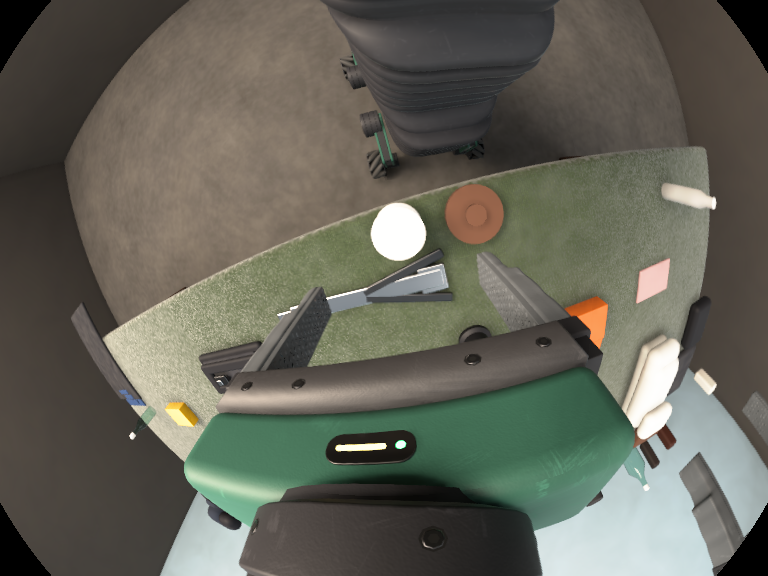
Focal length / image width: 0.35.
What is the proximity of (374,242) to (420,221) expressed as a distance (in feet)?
0.233

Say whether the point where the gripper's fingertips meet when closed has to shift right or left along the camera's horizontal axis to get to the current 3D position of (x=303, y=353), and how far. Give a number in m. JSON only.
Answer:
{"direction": "left", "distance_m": 0.056}

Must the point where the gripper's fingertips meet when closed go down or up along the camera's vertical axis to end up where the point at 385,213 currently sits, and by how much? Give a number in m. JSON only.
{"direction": "up", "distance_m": 0.100}

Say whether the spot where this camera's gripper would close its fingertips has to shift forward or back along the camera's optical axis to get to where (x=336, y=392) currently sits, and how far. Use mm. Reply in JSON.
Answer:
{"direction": "back", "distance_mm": 119}

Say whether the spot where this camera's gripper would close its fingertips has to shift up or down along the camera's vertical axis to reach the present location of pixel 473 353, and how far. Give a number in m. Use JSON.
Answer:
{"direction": "down", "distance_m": 0.019}

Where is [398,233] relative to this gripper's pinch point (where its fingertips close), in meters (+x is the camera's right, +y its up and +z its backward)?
(0.008, 0.074, -0.178)

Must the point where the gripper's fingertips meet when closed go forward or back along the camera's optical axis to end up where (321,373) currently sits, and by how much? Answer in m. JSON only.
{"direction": "back", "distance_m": 0.110}

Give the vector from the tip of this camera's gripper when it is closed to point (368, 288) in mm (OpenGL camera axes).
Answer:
(-39, -3, -283)

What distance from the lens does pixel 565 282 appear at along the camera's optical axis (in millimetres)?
448

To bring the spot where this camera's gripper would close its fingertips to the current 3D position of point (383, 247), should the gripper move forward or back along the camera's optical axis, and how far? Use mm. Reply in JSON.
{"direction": "forward", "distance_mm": 187}

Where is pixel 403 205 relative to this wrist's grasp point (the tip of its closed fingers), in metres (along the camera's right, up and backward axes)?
(0.019, 0.129, -0.219)

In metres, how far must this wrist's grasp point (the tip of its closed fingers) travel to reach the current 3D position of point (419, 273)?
0.272

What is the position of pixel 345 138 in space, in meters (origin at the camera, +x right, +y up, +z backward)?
(-0.166, 0.646, -1.013)

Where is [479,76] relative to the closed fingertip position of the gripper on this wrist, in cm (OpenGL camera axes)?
(11.5, 27.9, -7.2)

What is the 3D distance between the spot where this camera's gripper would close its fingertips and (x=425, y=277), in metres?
0.275

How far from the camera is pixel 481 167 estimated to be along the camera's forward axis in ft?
3.369

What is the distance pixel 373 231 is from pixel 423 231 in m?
0.070

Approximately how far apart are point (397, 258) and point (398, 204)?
0.308ft

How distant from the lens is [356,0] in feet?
0.517

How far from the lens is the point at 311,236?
0.448 meters
